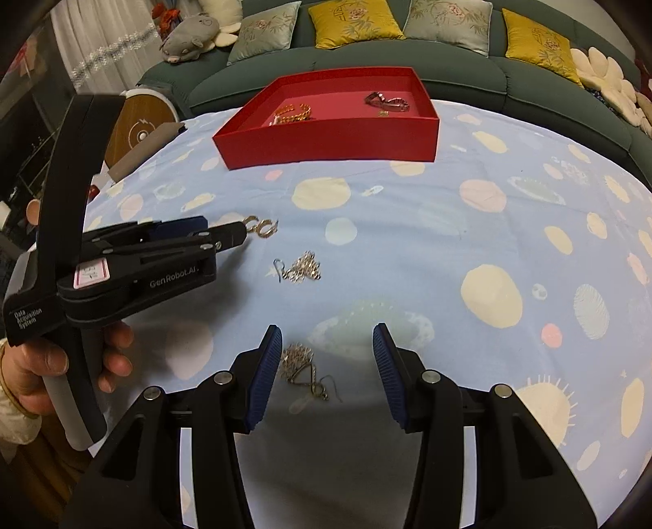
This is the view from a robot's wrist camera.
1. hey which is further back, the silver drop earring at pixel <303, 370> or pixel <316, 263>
Pixel <316, 263>.
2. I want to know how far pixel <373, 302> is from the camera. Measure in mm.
155 millimeters.
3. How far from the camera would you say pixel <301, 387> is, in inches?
5.2 inches.
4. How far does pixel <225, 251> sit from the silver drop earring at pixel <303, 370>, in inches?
4.8 inches.
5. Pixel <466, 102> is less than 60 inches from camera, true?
Yes.
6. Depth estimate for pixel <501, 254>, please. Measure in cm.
15.4 centimeters.
